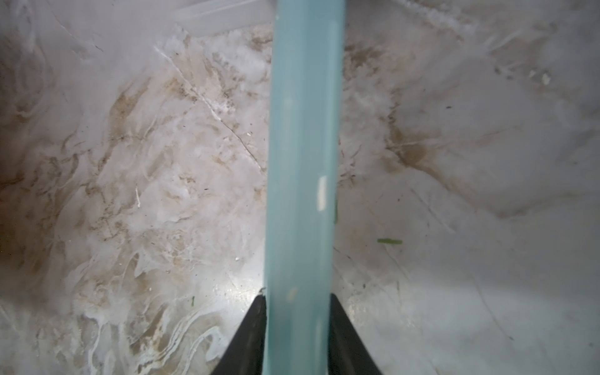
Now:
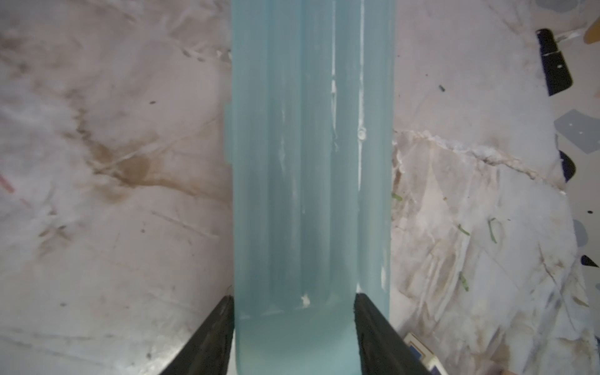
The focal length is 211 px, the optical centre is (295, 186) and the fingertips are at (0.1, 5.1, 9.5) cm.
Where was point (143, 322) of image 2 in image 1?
[370, 261]
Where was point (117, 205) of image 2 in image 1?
[390, 174]
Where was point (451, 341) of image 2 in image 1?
out of view
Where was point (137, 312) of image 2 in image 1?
[370, 252]
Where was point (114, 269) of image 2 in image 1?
[369, 216]
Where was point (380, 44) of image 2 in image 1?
out of view
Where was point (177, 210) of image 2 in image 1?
[430, 195]
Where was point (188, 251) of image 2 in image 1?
[424, 230]
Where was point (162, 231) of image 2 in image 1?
[411, 206]
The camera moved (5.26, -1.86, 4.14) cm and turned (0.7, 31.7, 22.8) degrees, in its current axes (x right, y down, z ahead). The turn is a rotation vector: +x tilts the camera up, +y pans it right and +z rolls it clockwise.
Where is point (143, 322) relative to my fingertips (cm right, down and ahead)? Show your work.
In image 1: (370, 261)
Lens distortion: small
Without the rotation = (370, 261) rotated by (-0.7, -31.7, -22.8) degrees = (275, 248)
Parallax in x = 275 − 143 = 132 px
Pixels from centre = 275 − 295 = -20 px
Depth = (focal length × move right − pixels from centre × move ahead) / parallax = (211 × 5.26 − (-20) × 4.14) / 132 = (1109.86 − (-82.8)) / 132 = 1192.66 / 132 = 9.0 cm
Right of the camera ≈ -6.5 cm
Down from the camera ≈ 5.5 cm
Offset = (right, down, depth) − fingertips = (-6.5, 5.5, 9.0) − (0.1, 5.1, 9.5) = (-6.6, 0.4, -0.5) cm
Between the fingers? no
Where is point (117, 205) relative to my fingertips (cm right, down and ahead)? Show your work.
In image 1: (390, 174)
Lens distortion: small
Without the rotation = (390, 174) rotated by (-0.7, -31.7, -22.8) degrees = (260, 167)
Parallax in x = 260 − 117 = 143 px
Pixels from centre = 260 − 295 = -35 px
Depth = (focal length × move right − pixels from centre × move ahead) / parallax = (211 × 5.26 − (-35) × 4.14) / 143 = (1109.86 − (-144.9)) / 143 = 1254.76 / 143 = 8.8 cm
Right of the camera = (x − centre x) × depth / focal length = (117 − 295) × 8.8 / 211 = -7.4 cm
Down from the camera = (y − centre y) × depth / focal length = (205 − 186) × 8.8 / 211 = 0.8 cm
Offset = (right, down, depth) − fingertips = (-7.4, 0.8, 8.8) − (0.1, 5.1, 9.5) = (-7.5, -4.3, -0.7) cm
Between the fingers? no
